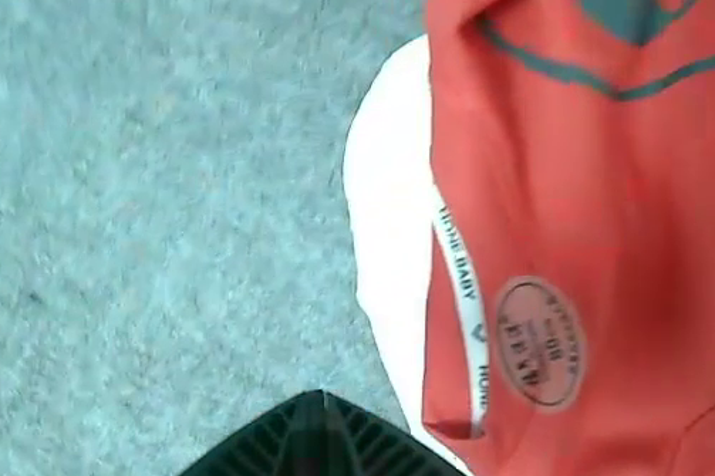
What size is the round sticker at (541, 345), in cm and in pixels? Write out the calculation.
Real size ≈ 3.5 cm
Endpoints: (535, 277), (547, 409)
Size in pixels = √((547 − 535)² + (409 − 277)²) = 133 px
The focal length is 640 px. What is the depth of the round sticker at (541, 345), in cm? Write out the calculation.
Distance from the camera = focal length × real size / size in pixels = 640 × 3.5 / 133 = 16.8 cm
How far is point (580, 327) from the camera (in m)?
0.17
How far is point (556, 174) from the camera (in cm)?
17.2
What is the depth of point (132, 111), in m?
0.24
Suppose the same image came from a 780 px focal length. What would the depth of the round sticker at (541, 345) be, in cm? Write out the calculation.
Distance from the camera = focal length × real size / size in pixels = 780 × 3.5 / 133 = 20.5 cm
